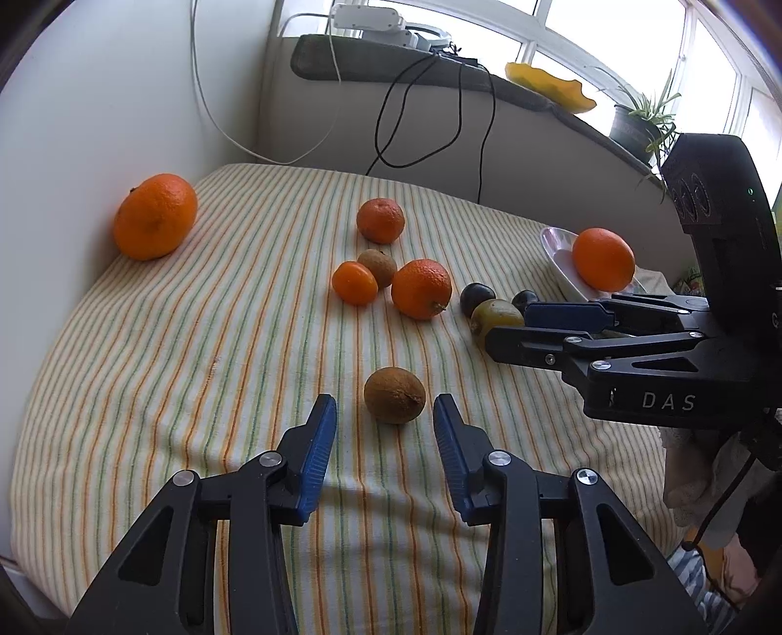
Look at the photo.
1. What's the minimum gripper opening that fits around the fuzzy brown oval fruit @ [395, 395], in centimeters?
approximately 2.6 centimetres
2. Determine the distance from the fuzzy brown oval fruit @ [395, 395] to the striped cloth @ [188, 358]. In centimeters, please.
approximately 10.5 centimetres
